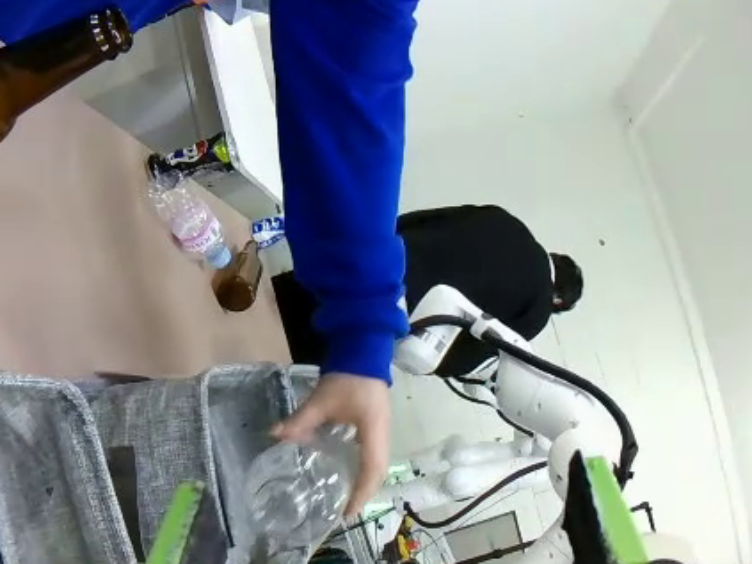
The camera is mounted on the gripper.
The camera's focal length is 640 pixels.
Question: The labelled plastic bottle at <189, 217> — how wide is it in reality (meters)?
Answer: 0.056 metres

